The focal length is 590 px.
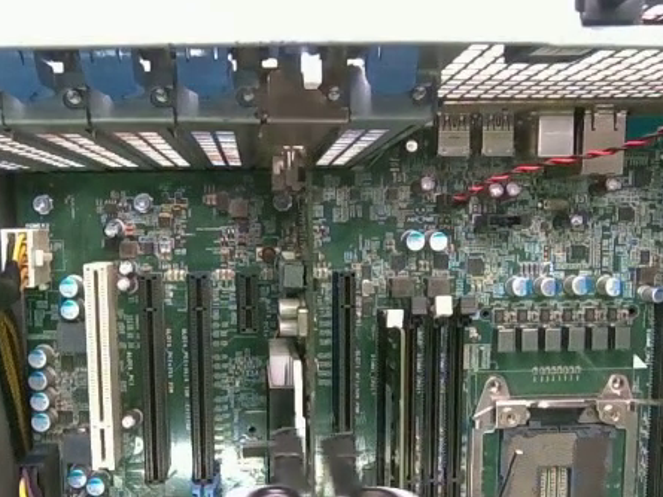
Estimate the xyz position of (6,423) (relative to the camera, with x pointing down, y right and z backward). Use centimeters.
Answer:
(7.3, -13.6, -23.0)

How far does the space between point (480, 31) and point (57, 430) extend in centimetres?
22.7

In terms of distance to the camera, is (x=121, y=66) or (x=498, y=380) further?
(x=498, y=380)

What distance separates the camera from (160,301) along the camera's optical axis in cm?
24.2

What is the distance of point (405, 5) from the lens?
0.335 feet

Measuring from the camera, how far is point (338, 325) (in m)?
0.248

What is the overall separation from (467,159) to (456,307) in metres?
0.063

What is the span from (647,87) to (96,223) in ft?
0.698

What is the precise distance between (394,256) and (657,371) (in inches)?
5.16

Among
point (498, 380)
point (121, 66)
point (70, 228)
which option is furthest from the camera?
point (498, 380)

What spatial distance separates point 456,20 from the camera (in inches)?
4.06

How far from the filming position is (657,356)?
0.891 feet

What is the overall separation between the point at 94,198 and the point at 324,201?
0.097 metres

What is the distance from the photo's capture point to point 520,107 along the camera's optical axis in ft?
0.756

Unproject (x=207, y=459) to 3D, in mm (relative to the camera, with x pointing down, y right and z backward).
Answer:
(92, -54, -246)

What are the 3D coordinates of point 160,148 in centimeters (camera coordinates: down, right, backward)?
(-3.1, -5.3, -17.9)

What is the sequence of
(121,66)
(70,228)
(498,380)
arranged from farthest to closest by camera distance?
(498,380)
(70,228)
(121,66)

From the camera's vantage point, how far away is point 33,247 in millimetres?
217

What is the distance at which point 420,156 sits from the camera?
25.5 centimetres

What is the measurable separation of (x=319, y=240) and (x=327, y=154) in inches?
2.18

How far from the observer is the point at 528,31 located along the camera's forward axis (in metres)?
0.105

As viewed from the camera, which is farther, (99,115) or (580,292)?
(580,292)
